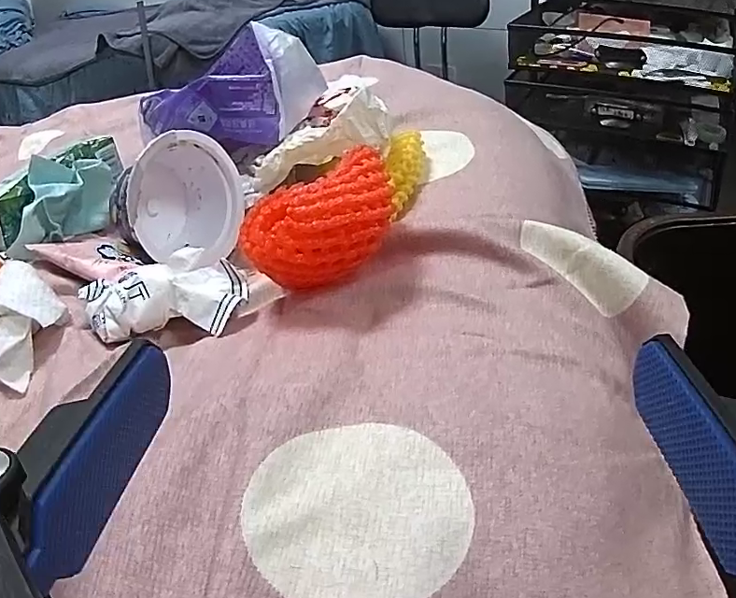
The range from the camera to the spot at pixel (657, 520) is 7.3 in.
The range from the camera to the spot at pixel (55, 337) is 10.2 in.
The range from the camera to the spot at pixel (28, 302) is 10.0 in.
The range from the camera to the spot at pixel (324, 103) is 15.6 in.
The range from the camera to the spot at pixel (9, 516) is 2.6 in.
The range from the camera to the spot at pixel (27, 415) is 8.6 in.
